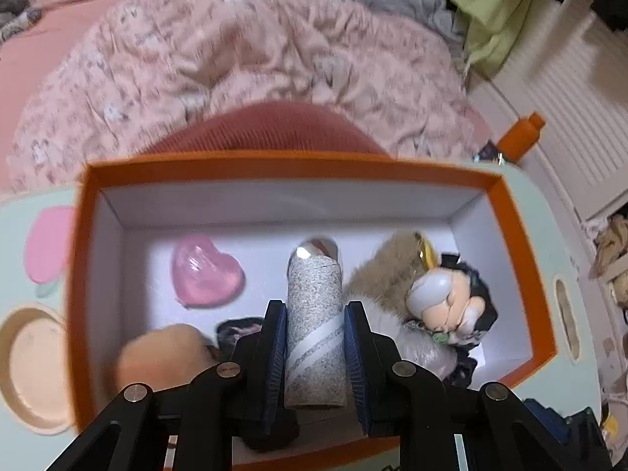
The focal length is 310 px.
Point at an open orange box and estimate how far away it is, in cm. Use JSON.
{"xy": [289, 171], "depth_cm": 14.3}
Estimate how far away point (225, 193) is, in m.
0.15
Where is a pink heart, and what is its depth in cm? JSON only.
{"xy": [206, 273], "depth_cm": 15.8}
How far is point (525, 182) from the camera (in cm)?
30.2
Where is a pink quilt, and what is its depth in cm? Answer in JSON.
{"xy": [239, 57], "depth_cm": 40.1}
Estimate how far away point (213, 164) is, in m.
0.13
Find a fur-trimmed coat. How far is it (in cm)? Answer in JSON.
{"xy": [387, 270], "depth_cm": 15.5}
